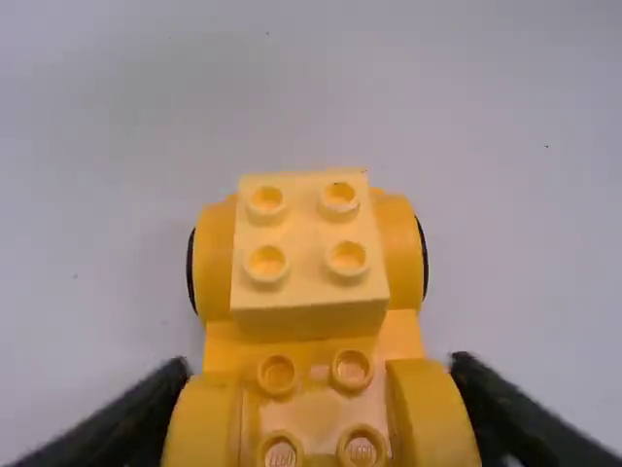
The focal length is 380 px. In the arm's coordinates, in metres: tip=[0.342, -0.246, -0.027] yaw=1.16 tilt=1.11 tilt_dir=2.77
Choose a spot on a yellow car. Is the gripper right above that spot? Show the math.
Yellow car: at (317, 413)
Going straight down, the gripper lands at: (321, 375)
Error right in the picture ~ 0.001 m
Error up in the picture ~ -0.012 m
Picture right, in the arm's axes = (cos(yaw), sin(yaw)) = (cos(1.16), sin(1.16)) = (0.399, 0.917)
Picture up, in the arm's axes = (-sin(yaw), cos(yaw)) = (-0.917, 0.399)
Move = error right * picture right + error up * picture up = 0.001 * (0.399, 0.917) + (-0.012) * (-0.917, 0.399) = (0.011, -0.004) m
Goal = tip + move = (0.342, -0.246) + (0.011, -0.004) = (0.353, -0.250) m
Length of the move = sqrt(0.011**2 + (-0.004)**2) = 0.012 m
Lined up (within 0.02 m)? 0.012 < 0.02, so yes
